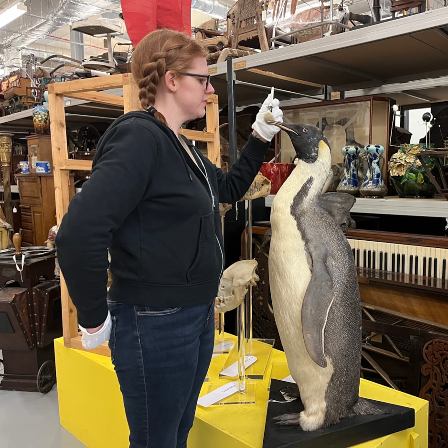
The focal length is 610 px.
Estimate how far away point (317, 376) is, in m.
2.109
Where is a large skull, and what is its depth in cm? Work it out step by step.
Position in the image: (235, 284)
Endpoints: (218, 312), (251, 260)
Span in pixels = sqrt((251 - 218)**2 + (312 - 260)**2) = 62 px
True span ~ 24.7 cm
Distance from the camera = focal length * true span / span in pixels = 610 * 24.7 / 62 = 243.0 cm
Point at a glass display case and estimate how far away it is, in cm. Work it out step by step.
Position in the image: (340, 123)
Endpoints: (280, 133), (389, 116)
Span in pixels = sqrt((389 - 280)**2 + (133 - 116)**2) = 110 px
True span ~ 60.1 cm
Distance from the camera = focal length * true span / span in pixels = 610 * 60.1 / 110 = 333.3 cm
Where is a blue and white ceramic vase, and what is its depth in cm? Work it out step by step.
Position in the image: (374, 173)
Endpoints: (373, 197), (376, 144)
Span in pixels = sqrt((376 - 373)**2 + (197 - 144)**2) = 53 px
True span ~ 26.3 cm
Distance from the camera = focal length * true span / span in pixels = 610 * 26.3 / 53 = 302.7 cm
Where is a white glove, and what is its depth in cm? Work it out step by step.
Position in the image: (268, 116)
Endpoints: (263, 138), (273, 87)
Span in pixels = sqrt((273 - 263)**2 + (138 - 87)**2) = 52 px
True span ~ 19.2 cm
Distance from the camera = focal length * true span / span in pixels = 610 * 19.2 / 52 = 225.2 cm
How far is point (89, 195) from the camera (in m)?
1.735
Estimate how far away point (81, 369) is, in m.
2.834
